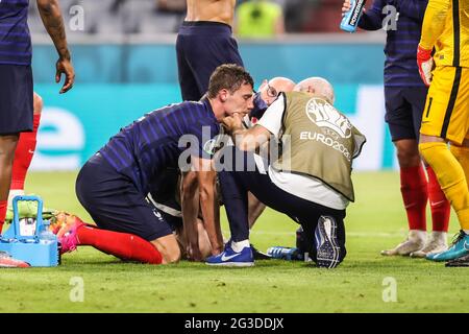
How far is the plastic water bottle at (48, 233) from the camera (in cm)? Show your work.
Edge pixels: (38, 239), (57, 239)
True size ≈ 11.4 cm
Size in the image = 57 − 38 = 19 px
Focal length ≈ 2280 px
Distance = focal length × true size / size in the image = 2280 × 11.4 / 19 = 1368.0 cm
